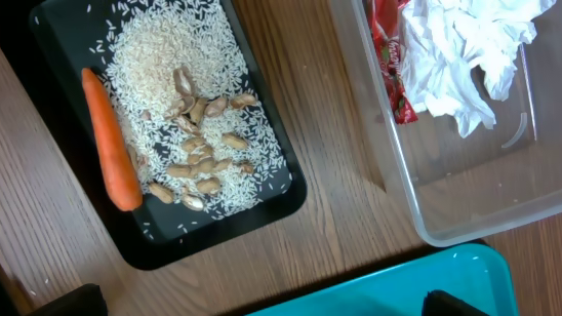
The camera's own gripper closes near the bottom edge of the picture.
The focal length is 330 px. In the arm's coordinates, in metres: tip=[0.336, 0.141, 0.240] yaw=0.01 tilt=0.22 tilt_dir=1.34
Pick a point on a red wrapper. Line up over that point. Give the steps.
Red wrapper: pixel (385, 22)
Spot straight below the gripper: (251, 161)
Error right in the image ≈ 0.109 m
Error up in the image ≈ 0.123 m
Image right, in the arm's axes = (cos(yaw), sin(yaw)) = (cos(0.01), sin(0.01)) = (1.000, 0.010)
Image up, in the arm's axes = (-sin(yaw), cos(yaw)) = (-0.010, 1.000)
Move = error right × image right + error up × image up = 0.109 × (1.000, 0.010) + 0.123 × (-0.010, 1.000) = (0.108, 0.124) m
New position = tip + move = (0.336, 0.141) + (0.108, 0.124) = (0.444, 0.265) m
Length of the move = √(0.108² + 0.124²) = 0.164 m
Lined up to begin with (within 0.02 m)? 0.164 ≥ 0.02, so no
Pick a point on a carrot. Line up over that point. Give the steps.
Carrot: pixel (121, 183)
Spot straight below the gripper: (251, 161)
Error right in the image ≈ -0.121 m
Error up in the image ≈ -0.017 m
Image right, in the arm's axes = (cos(yaw), sin(yaw)) = (cos(0.01), sin(0.01)) = (1.000, 0.010)
Image up, in the arm's axes = (-sin(yaw), cos(yaw)) = (-0.010, 1.000)
Move = error right × image right + error up × image up = -0.121 × (1.000, 0.010) + (-0.017) × (-0.010, 1.000) = (-0.121, -0.018) m
New position = tip + move = (0.336, 0.141) + (-0.121, -0.018) = (0.215, 0.123) m
Length of the move = √((-0.121)² + (-0.018)²) = 0.122 m
Lined up to begin with (within 0.02 m)? 0.122 ≥ 0.02, so no
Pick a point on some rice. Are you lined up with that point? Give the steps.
Rice: pixel (175, 35)
Spot straight below the gripper: (251, 161)
Error right in the image ≈ -0.067 m
Error up in the image ≈ 0.116 m
Image right, in the arm's axes = (cos(yaw), sin(yaw)) = (cos(0.01), sin(0.01)) = (1.000, 0.010)
Image up, in the arm's axes = (-sin(yaw), cos(yaw)) = (-0.010, 1.000)
Move = error right × image right + error up × image up = -0.067 × (1.000, 0.010) + 0.116 × (-0.010, 1.000) = (-0.068, 0.115) m
New position = tip + move = (0.336, 0.141) + (-0.068, 0.115) = (0.268, 0.256) m
Length of the move = √((-0.068)² + 0.115²) = 0.134 m
Lined up (within 0.02 m)? 0.134 ≥ 0.02, so no
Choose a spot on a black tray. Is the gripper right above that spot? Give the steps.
Black tray: pixel (45, 71)
Spot straight below the gripper: (251, 161)
Error right in the image ≈ -0.186 m
Error up in the image ≈ 0.084 m
Image right, in the arm's axes = (cos(yaw), sin(yaw)) = (cos(0.01), sin(0.01)) = (1.000, 0.010)
Image up, in the arm's axes = (-sin(yaw), cos(yaw)) = (-0.010, 1.000)
Move = error right × image right + error up × image up = -0.186 × (1.000, 0.010) + 0.084 × (-0.010, 1.000) = (-0.187, 0.082) m
New position = tip + move = (0.336, 0.141) + (-0.187, 0.082) = (0.149, 0.223) m
Length of the move = √((-0.187)² + 0.082²) = 0.204 m
Lined up (within 0.02 m)? 0.204 ≥ 0.02, so no
